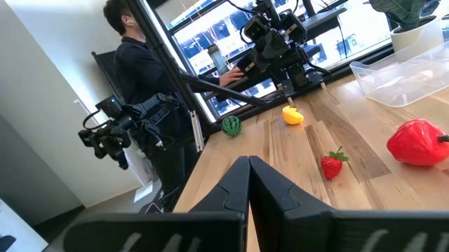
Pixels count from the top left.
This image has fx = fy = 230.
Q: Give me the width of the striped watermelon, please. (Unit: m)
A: roughly 0.059 m
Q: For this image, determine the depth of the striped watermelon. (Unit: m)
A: roughly 0.684 m
